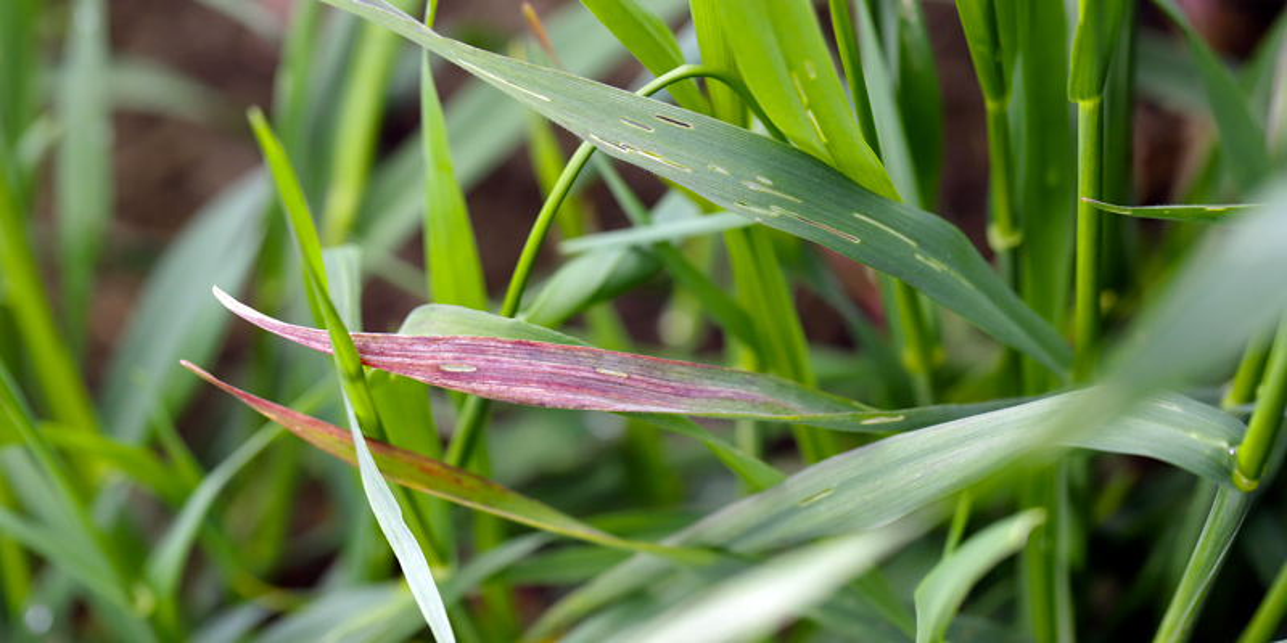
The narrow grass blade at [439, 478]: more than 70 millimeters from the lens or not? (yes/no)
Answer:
Yes
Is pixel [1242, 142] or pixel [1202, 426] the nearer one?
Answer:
Pixel [1202, 426]
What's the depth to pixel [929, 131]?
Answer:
179 millimeters
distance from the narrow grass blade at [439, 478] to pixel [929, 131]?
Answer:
107 millimeters
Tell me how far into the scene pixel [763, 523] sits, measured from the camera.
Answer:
169 millimeters
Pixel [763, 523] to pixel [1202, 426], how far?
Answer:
69 millimeters
